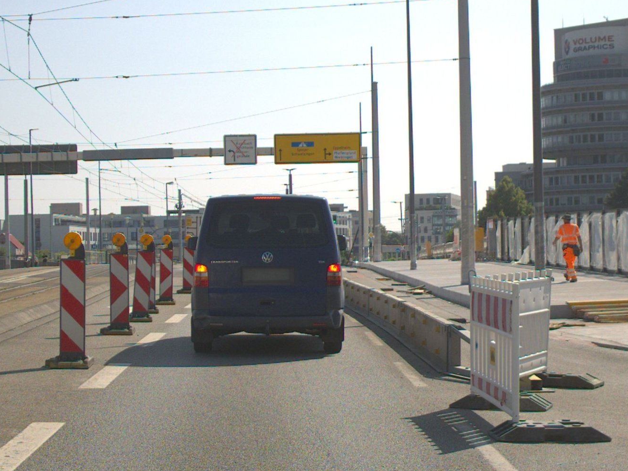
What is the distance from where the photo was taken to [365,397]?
14904 millimetres

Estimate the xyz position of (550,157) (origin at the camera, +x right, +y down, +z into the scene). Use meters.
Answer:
(4.55, -1.50, 31.47)

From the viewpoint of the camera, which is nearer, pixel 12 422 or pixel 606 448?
pixel 606 448

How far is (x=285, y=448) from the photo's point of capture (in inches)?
448

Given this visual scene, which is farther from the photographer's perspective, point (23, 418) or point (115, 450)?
point (23, 418)

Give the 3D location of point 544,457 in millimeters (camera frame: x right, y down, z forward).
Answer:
(1564, 1494, 11063)

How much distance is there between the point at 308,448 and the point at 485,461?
4.35 feet

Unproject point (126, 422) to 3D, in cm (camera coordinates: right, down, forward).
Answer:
(-149, 147, 1290)

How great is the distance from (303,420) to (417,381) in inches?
149

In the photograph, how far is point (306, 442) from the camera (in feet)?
38.4

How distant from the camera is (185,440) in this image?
1181 cm

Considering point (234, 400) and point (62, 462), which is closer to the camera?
point (62, 462)

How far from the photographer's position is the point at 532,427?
38.8 feet

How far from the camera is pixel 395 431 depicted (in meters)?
12.3

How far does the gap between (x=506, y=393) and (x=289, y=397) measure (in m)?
2.59

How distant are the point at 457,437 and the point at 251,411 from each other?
232 cm

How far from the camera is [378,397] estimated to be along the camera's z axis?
49.1 ft

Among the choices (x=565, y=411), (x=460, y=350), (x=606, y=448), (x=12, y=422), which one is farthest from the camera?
(x=460, y=350)

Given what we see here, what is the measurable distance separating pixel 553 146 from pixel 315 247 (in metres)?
13.4

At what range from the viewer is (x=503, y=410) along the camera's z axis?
1367 cm

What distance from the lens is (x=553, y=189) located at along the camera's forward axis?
3147 cm

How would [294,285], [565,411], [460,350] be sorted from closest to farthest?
1. [565,411]
2. [460,350]
3. [294,285]

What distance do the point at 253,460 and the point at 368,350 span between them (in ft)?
33.5
